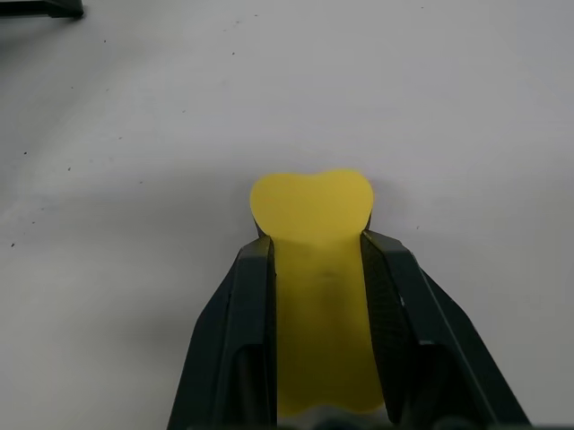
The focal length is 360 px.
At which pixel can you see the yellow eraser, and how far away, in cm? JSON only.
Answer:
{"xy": [314, 205], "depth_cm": 10.1}

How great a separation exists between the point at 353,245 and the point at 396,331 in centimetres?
3.3

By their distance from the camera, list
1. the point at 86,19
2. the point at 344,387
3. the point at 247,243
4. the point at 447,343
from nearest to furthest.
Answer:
1. the point at 447,343
2. the point at 344,387
3. the point at 247,243
4. the point at 86,19

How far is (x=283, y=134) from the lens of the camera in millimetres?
135

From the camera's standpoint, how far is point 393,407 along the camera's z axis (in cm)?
6.9

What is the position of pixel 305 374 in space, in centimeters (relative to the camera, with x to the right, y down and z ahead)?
(0.6, 3.8, 8.4)

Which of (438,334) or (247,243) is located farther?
(247,243)

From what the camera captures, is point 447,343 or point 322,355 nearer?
point 447,343

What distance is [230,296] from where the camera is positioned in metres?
0.069

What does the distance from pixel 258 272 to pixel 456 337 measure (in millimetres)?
38

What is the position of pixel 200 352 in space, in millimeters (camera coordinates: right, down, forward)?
(-14, 24, 61)

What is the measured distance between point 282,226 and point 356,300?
0.028 meters

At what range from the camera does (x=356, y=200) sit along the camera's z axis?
10.2cm

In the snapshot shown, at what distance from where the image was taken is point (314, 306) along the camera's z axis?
0.297 feet

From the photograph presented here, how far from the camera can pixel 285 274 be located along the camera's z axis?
0.093 metres

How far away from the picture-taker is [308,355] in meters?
0.086

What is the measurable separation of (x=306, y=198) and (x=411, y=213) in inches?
1.53

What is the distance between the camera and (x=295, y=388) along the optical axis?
83mm
